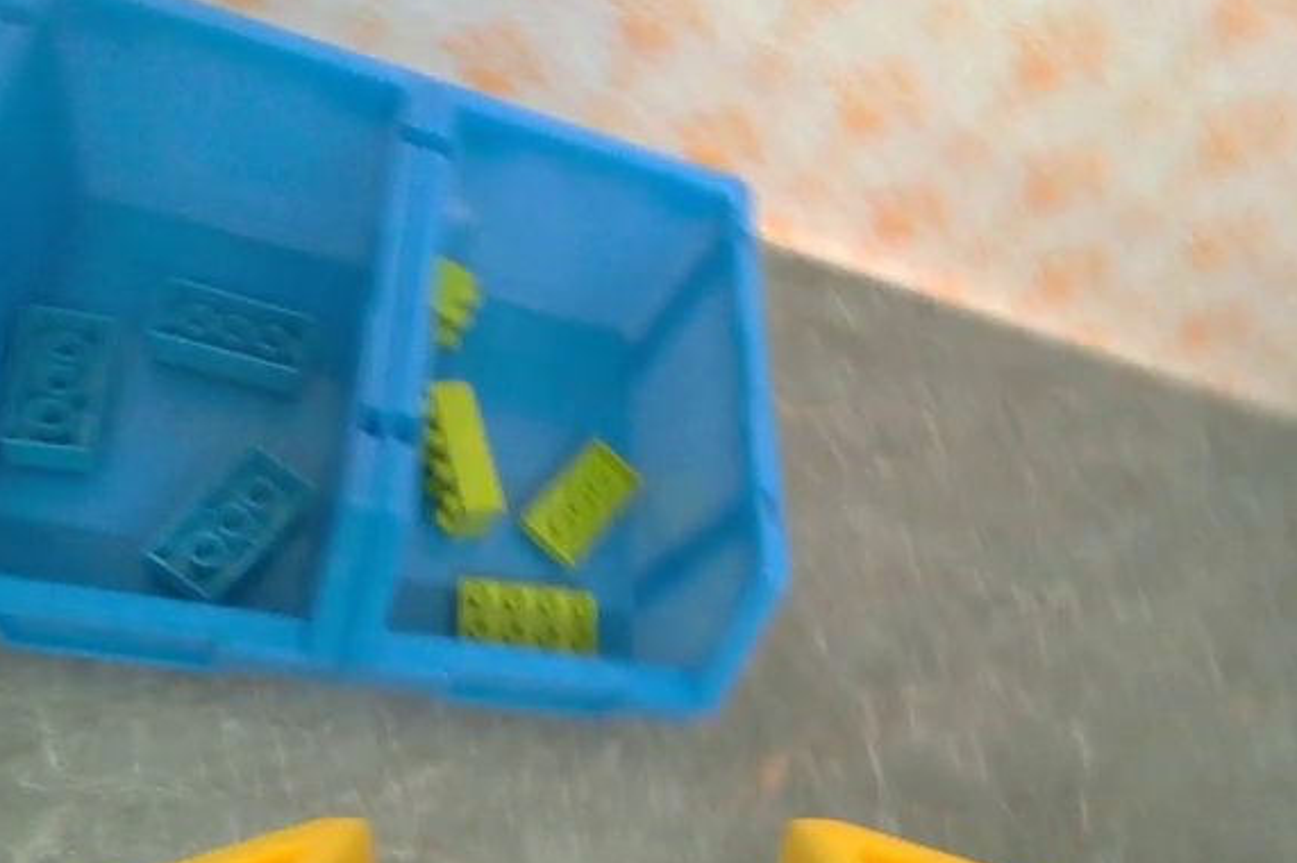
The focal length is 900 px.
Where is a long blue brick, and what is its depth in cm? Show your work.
Pixel: (214, 332)
Opposite edges: (155, 316), (309, 358)
Size in pixels = sqrt((309 - 155)^2 + (358 - 316)^2) = 160 px
True size ≈ 6.6 cm
Depth = focal length * true size / size in pixels = 900 * 6.6 / 160 = 37.1 cm
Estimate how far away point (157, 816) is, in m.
0.326
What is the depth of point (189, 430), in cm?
38.5
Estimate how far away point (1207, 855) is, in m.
0.504
